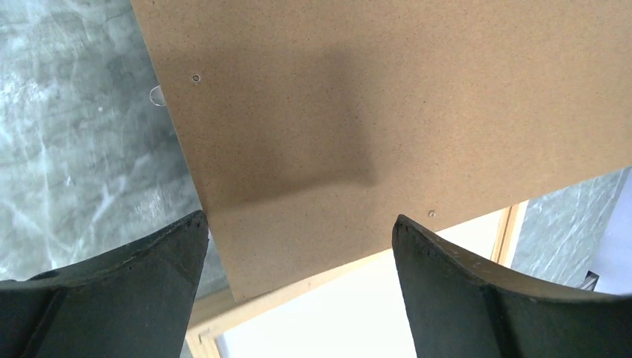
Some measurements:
Camera-wise, pixel [149, 265] or pixel [208, 80], which is closer?
=> pixel [149, 265]
How far off is pixel [149, 265] from pixel [24, 126]? Answer in inches. Roughly is fine. Say it as you would aloud.
=> four inches
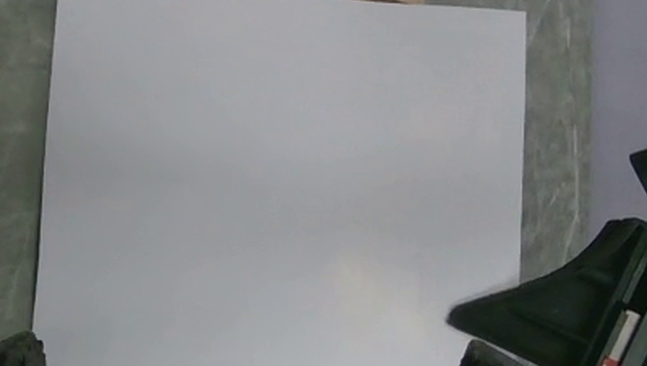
Camera-wise, pixel [438, 276] or pixel [172, 347], which is closer?
=> pixel [172, 347]
How far off is pixel [415, 334] from pixel [333, 117]? Answer in inches. Roughly is fine. Say it as you would aloud.
=> six inches
